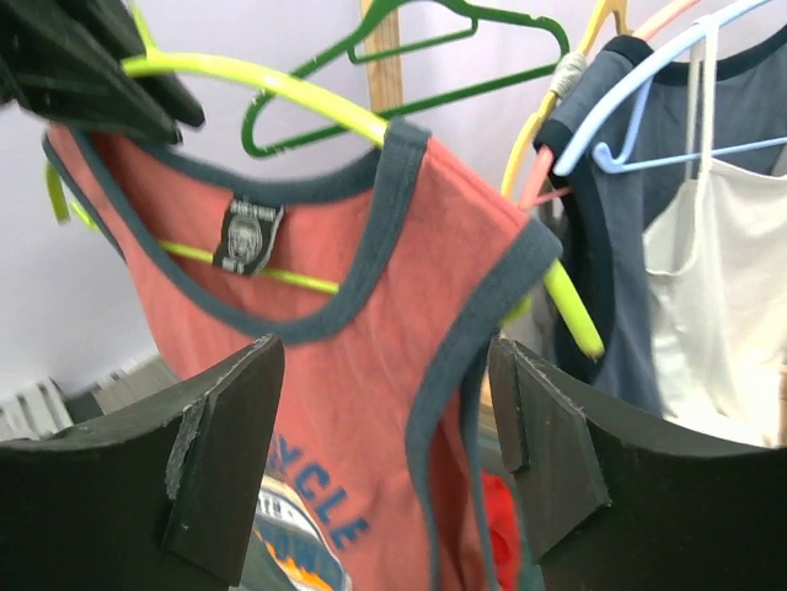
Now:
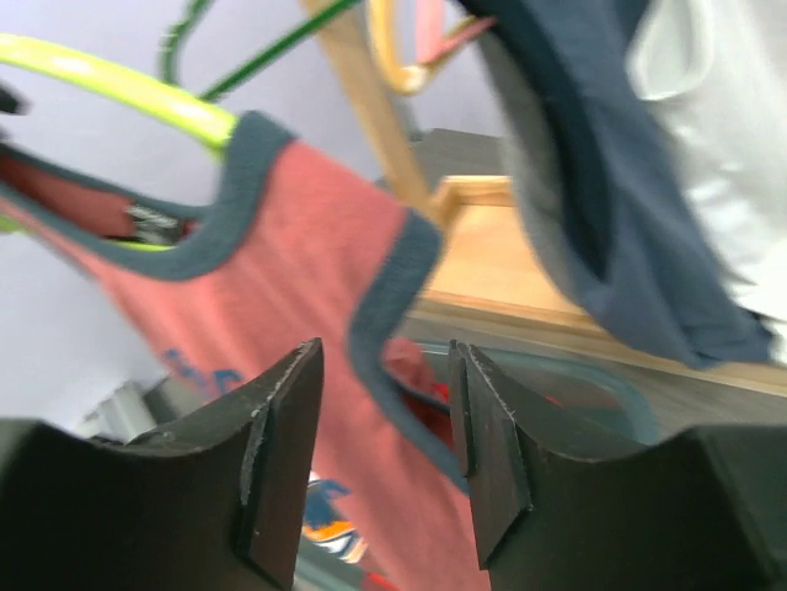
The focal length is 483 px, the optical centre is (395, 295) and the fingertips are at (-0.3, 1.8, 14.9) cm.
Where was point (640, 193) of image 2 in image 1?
[629, 335]
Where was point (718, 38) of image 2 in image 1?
[701, 246]
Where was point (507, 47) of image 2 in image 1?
[567, 211]
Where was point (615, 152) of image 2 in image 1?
[622, 303]
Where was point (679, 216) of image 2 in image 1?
[646, 356]
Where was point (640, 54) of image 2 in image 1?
[647, 238]
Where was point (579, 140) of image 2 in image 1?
[600, 289]
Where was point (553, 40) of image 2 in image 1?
[607, 218]
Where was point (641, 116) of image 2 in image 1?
[643, 282]
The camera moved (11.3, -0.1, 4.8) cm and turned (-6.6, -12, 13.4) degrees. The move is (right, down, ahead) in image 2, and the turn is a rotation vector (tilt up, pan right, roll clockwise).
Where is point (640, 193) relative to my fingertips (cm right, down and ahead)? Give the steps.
In image 1: (629, 335)
Lens distortion: small
With the camera's turn undone = (629, 335) rotated by (6.6, 12, -13.4) degrees = (767, 205)
Parallax in x = 767 - 640 = 127 px
Pixels from centre = 767 - 395 = 372 px
Depth = (focal length * move right - pixels from centre * move ahead) / parallax = (483 * 11.3 - 372 * 4.8) / 127 = (5457.9 - 1785.6) / 127 = 3672.3 / 127 = 28.9 cm
Right of the camera = (x - centre x) * depth / focal length = (640 - 395) * 28.9 / 483 = 14.7 cm
Down from the camera = (y - centre y) * depth / focal length = (193 - 295) * 28.9 / 483 = -6.1 cm
Offset = (right, down, depth) - fingertips = (14.7, -6.1, 28.9) - (-0.3, 1.8, 14.9) = (15.0, -7.9, 14.0) cm
Would closing now pinch that exact spot? no
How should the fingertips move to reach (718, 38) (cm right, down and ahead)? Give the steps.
In image 1: (701, 246)
Lens distortion: small
With the camera's turn undone = (701, 246) rotated by (6.6, 12, -13.4) degrees = (847, 76)
Parallax in x = 847 - 718 = 129 px
Pixels from centre = 847 - 395 = 452 px
Depth = (focal length * move right - pixels from centre * move ahead) / parallax = (483 * 11.3 - 452 * 4.8) / 129 = (5457.9 - 2169.6) / 129 = 3288.3 / 129 = 25.5 cm
Right of the camera ~ 17.3 cm
Down from the camera ~ -13.7 cm
Offset = (right, down, depth) - fingertips = (17.3, -13.7, 25.5) - (-0.3, 1.8, 14.9) = (17.6, -15.5, 10.6) cm
Would closing now pinch that exact spot? no
